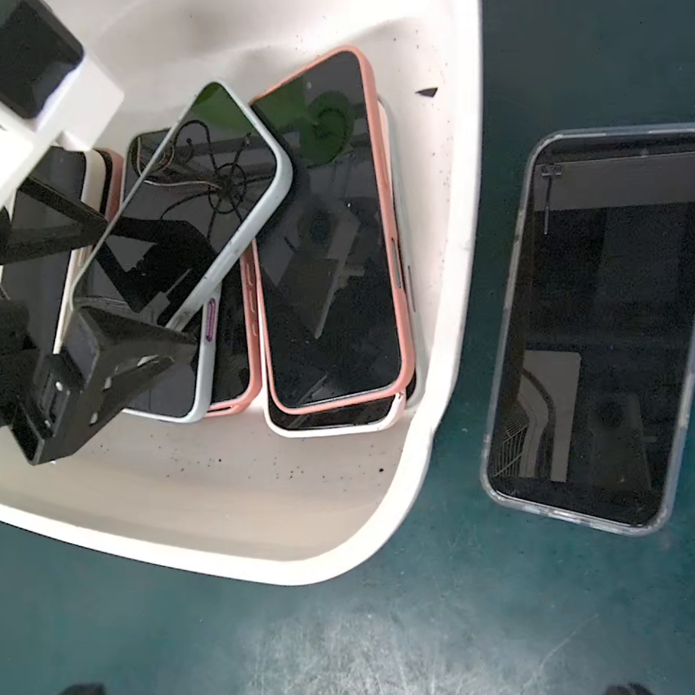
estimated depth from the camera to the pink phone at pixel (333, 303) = 9.7 in
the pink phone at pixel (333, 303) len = 6.0 in
